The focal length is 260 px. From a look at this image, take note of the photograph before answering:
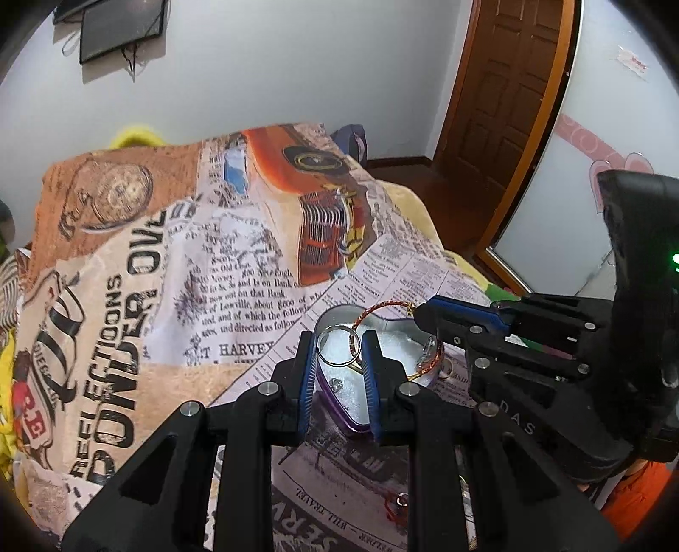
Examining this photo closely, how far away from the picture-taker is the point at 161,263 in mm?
216

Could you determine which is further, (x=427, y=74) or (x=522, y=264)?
(x=427, y=74)

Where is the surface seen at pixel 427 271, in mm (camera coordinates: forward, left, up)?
(281, -97, 2)

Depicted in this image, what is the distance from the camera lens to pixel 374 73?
1.209 m

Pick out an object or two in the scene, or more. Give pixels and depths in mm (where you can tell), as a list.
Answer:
- heart-shaped box (340, 417): 150 mm
- bed (178, 271): 207 mm
- silver ring (340, 349)

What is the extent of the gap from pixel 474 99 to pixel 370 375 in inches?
79.53

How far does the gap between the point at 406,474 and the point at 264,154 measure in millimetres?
610

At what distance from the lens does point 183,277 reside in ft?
0.672

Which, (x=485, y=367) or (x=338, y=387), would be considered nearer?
(x=485, y=367)

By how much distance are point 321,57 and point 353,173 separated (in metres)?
1.032

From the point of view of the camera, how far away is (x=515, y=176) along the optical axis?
860mm

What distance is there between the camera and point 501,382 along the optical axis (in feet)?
0.265

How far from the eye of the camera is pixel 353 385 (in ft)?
0.559

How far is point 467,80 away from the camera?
1.318 m

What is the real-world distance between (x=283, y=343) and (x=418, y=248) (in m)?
0.207

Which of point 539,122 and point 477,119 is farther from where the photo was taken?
point 477,119

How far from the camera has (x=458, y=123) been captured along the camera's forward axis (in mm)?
1562

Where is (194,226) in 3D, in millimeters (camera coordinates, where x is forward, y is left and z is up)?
(240, 153, 49)
